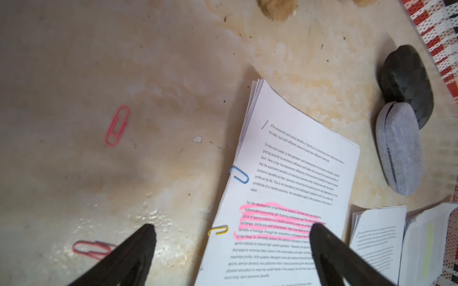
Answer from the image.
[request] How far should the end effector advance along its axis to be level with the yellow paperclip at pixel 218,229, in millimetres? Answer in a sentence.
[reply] The yellow paperclip at pixel 218,229 lies ahead of the gripper tips, along the gripper axis, by 38 mm.
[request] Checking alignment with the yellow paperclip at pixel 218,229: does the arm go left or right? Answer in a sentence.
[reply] From the hand's current position, the yellow paperclip at pixel 218,229 is to the left.
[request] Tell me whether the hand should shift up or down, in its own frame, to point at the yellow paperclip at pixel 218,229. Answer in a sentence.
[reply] In the gripper frame, the vertical direction toward the yellow paperclip at pixel 218,229 is down.
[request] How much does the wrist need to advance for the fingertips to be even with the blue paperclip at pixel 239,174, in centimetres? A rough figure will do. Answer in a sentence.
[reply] Along the tool axis, the blue paperclip at pixel 239,174 sits beyond the tool tip by 6 cm.
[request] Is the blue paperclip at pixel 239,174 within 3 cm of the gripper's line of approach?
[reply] Yes.
